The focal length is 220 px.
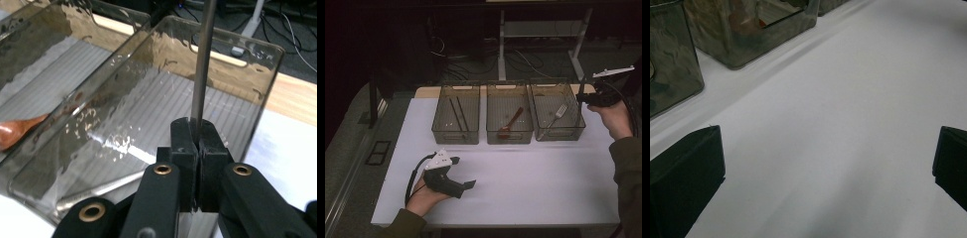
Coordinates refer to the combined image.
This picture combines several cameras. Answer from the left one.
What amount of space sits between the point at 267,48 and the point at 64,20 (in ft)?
1.039

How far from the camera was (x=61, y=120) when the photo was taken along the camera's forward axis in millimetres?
217

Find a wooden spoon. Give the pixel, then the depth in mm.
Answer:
(3,136), 268 mm

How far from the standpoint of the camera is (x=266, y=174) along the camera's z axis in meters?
0.231

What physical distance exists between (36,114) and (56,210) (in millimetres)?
141

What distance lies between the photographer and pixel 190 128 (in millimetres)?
94

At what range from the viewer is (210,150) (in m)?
0.077

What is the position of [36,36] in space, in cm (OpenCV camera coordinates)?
(-18.7, -12.7, 33.7)

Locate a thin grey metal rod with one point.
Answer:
[201, 60]

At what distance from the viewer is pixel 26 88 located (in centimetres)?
33.5

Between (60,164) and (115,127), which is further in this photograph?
(115,127)

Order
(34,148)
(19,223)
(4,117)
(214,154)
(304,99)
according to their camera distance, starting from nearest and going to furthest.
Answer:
(214,154) → (34,148) → (19,223) → (304,99) → (4,117)

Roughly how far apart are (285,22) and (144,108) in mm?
1649

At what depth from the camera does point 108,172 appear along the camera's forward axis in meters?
0.249

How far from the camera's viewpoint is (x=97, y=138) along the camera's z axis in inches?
10.67

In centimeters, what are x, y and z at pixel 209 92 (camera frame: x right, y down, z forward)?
(7.3, -3.7, 30.3)

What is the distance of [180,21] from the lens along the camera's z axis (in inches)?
11.04

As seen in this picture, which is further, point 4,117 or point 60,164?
point 4,117

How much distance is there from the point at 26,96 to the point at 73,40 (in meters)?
0.126
